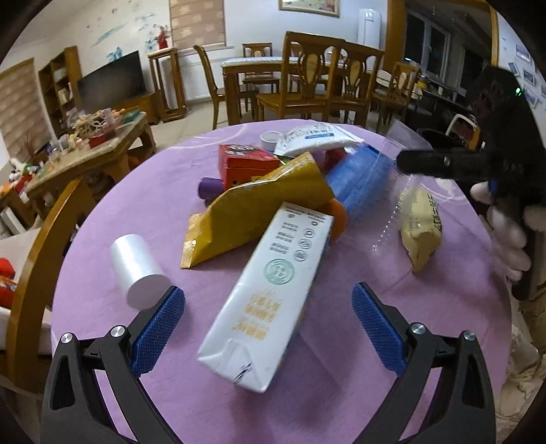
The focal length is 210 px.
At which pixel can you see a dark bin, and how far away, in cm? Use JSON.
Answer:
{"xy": [437, 137], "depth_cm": 40.1}

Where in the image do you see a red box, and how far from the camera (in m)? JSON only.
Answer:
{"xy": [246, 164], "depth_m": 0.171}

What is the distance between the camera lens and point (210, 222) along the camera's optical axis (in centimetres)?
15.2

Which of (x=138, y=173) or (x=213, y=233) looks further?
(x=138, y=173)

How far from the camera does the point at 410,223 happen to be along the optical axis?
165mm

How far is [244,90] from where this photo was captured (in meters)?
2.019

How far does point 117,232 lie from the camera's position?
0.195 m

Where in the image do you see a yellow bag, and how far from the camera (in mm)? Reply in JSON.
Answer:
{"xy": [256, 219], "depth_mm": 155}

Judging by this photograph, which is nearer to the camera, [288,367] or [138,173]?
[288,367]

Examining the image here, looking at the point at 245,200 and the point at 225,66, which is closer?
the point at 245,200

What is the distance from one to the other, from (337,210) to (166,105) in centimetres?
338.6

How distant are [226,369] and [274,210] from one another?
10.8cm

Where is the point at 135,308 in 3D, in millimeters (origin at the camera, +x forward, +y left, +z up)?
(134, 104, -62)

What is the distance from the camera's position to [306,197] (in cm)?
14.9

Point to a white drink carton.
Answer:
[273, 266]

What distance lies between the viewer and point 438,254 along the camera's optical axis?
0.169 metres

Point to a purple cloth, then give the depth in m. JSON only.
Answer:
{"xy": [137, 212], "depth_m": 0.216}

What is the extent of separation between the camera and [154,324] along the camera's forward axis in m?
0.075

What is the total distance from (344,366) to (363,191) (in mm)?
138

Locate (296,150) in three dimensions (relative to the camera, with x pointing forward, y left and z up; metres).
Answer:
(0.204, -0.028, 0.080)

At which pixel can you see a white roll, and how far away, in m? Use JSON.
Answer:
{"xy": [137, 270], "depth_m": 0.129}

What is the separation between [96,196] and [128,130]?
0.612 m

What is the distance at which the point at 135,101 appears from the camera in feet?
7.004
